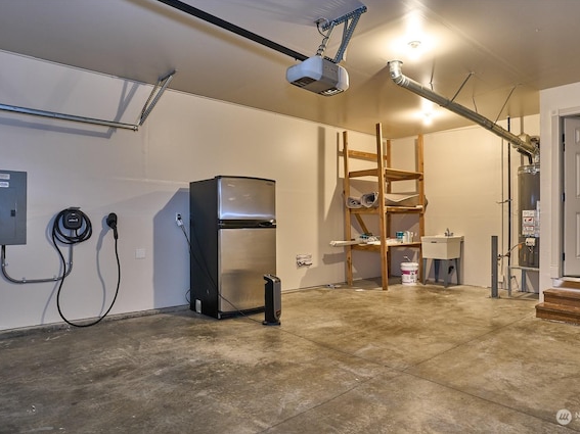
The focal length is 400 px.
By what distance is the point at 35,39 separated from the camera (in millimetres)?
3637

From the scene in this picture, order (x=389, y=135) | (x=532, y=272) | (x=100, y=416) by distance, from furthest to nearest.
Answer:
(x=389, y=135) > (x=532, y=272) > (x=100, y=416)

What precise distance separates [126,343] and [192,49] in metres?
2.82

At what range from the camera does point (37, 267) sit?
4089 millimetres

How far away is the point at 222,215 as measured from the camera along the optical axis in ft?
14.7

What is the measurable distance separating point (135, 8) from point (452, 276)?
241 inches

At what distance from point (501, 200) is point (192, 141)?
4.86 m

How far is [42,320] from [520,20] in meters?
5.20

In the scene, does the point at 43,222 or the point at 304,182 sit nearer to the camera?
the point at 43,222

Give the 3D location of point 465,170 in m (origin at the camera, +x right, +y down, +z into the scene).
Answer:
(3.03, -0.81, 6.70)

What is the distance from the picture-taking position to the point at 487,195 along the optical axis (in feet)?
21.1

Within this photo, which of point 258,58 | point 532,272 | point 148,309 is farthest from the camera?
point 532,272

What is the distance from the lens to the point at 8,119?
13.1 ft

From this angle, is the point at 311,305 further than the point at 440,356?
Yes

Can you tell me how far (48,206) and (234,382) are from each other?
2.82 metres

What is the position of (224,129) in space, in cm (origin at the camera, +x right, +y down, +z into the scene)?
(-89, -121, 546)

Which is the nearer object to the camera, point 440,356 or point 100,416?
point 100,416

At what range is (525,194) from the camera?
18.2 feet

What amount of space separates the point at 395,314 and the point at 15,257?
160 inches

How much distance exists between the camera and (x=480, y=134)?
651 cm

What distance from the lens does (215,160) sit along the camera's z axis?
538 cm

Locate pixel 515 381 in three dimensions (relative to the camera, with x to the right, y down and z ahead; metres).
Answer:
(1.56, 1.14, 2.68)

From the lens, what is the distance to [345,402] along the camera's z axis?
7.99 feet
